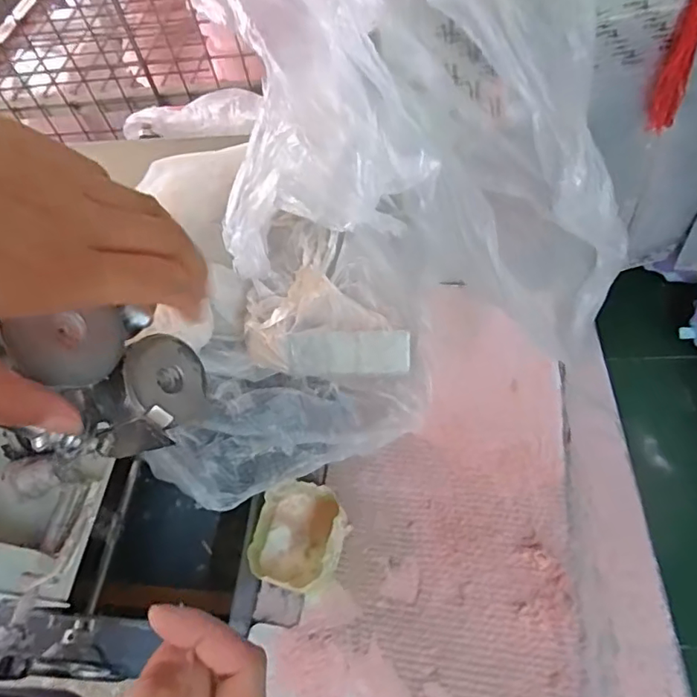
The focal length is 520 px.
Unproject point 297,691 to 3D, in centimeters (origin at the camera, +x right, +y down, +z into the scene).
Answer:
(-4.5, 30.5, 46.2)

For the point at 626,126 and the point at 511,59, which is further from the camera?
the point at 626,126

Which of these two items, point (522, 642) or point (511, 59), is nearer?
point (511, 59)

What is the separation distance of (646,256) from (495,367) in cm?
21.9

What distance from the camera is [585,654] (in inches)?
17.79

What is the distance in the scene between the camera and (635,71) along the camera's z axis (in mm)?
429

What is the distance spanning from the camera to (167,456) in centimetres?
51.4

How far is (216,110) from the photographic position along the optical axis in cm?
49.0

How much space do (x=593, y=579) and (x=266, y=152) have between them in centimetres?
47.9

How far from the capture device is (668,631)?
18.08 inches

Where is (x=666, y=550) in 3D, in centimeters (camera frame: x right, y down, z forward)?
(31.9, 20.3, 52.1)

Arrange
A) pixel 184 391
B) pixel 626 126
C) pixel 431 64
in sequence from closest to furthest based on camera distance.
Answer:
pixel 184 391 → pixel 431 64 → pixel 626 126

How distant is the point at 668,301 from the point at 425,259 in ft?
1.292

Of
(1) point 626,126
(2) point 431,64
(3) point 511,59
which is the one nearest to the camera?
(3) point 511,59

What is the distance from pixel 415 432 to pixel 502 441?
0.305 feet

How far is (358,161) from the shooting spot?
0.334m

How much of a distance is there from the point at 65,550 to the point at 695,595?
1.800ft

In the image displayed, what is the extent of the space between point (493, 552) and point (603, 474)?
5.95 inches

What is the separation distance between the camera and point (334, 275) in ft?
1.258

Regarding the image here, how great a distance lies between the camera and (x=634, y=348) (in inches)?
26.15

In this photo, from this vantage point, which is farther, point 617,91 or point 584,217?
point 617,91

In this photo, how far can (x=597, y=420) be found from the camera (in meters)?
0.577

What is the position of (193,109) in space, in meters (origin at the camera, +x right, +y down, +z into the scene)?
(-0.148, -0.227, 0.497)
